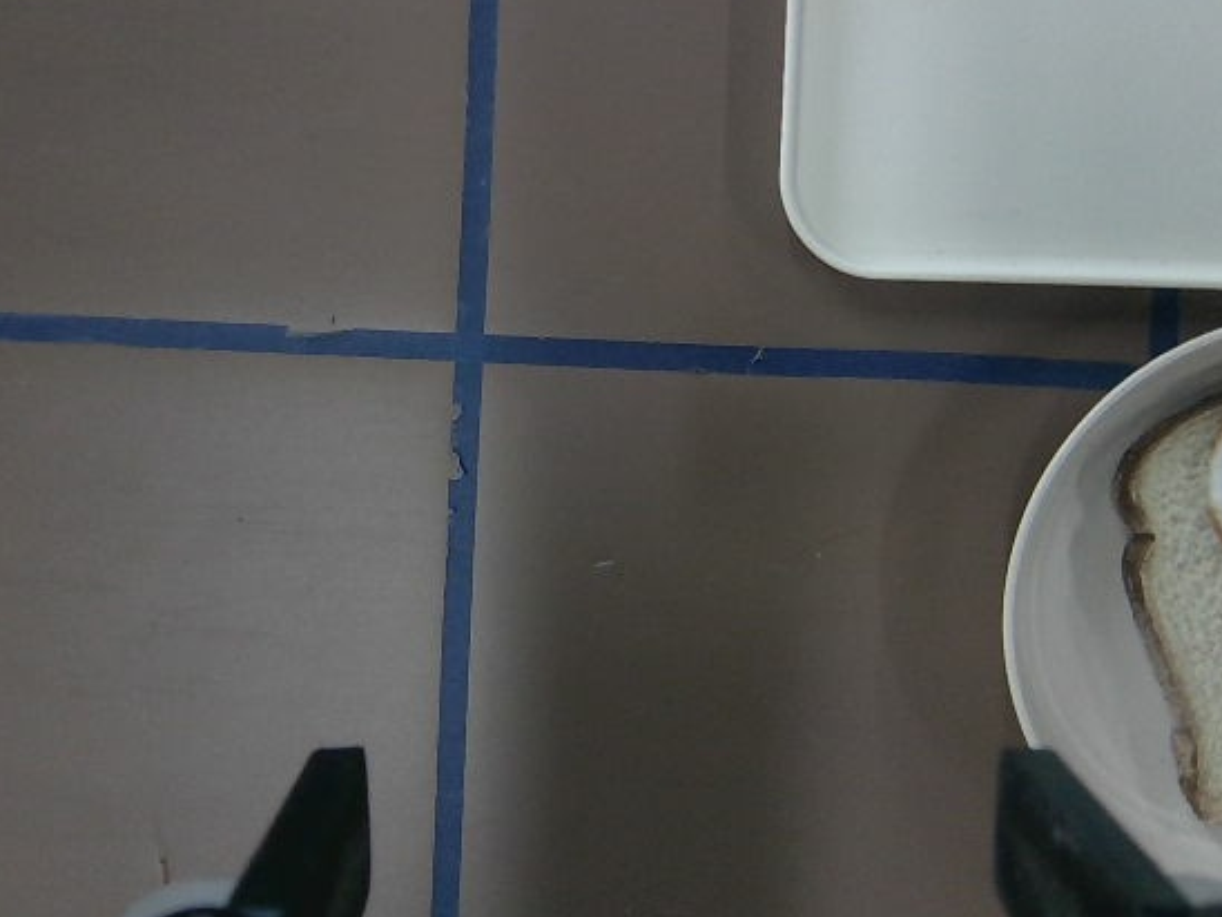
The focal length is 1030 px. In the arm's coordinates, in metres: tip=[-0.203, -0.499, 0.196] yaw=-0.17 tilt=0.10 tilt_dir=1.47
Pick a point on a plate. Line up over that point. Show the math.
Plate: at (1087, 695)
Where the gripper would land: (639, 560)
Error right in the image: about 0.153 m
Error up in the image: about -0.049 m
Image right, in the arm's axes = (cos(yaw), sin(yaw)) = (cos(-0.17), sin(-0.17)) = (0.986, -0.169)
Image up, in the arm's axes = (-sin(yaw), cos(yaw)) = (0.169, 0.986)
Move = error right * image right + error up * image up = 0.153 * (0.986, -0.169) + (-0.049) * (0.169, 0.986) = (0.143, -0.074) m
New position = tip + move = (-0.203, -0.499) + (0.143, -0.074) = (-0.060, -0.573) m
Distance to move = sqrt(0.143^2 + (-0.074)^2) = 0.161 m
Lined up to begin with (within 0.02 m)? 0.161 >= 0.02, so no
